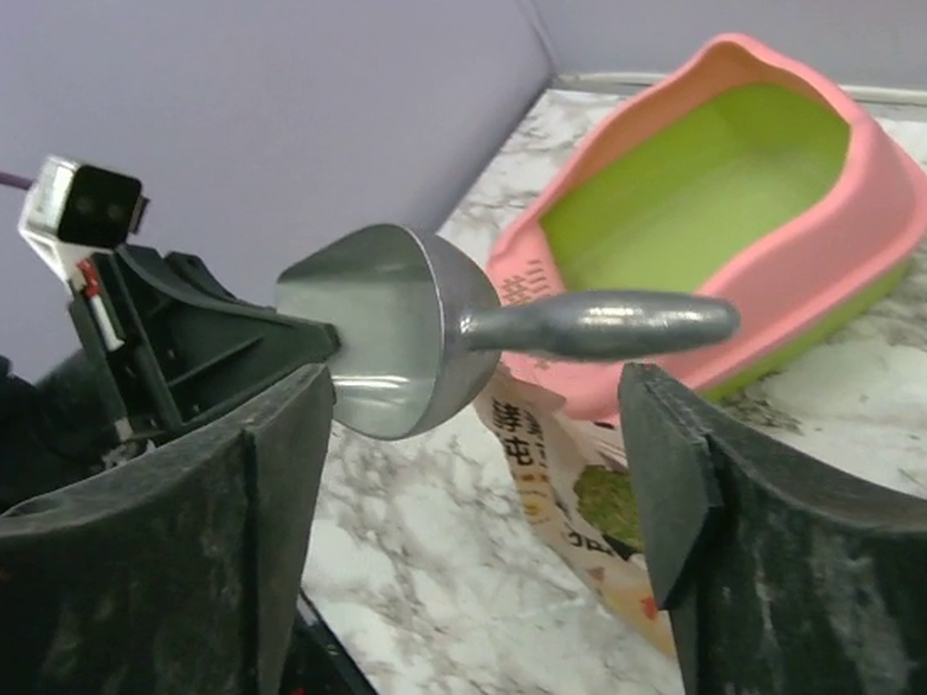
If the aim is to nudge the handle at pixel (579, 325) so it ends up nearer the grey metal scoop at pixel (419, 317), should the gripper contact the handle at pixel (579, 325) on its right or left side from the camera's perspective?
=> Right
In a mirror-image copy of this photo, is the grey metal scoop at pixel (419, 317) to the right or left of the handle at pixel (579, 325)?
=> Right
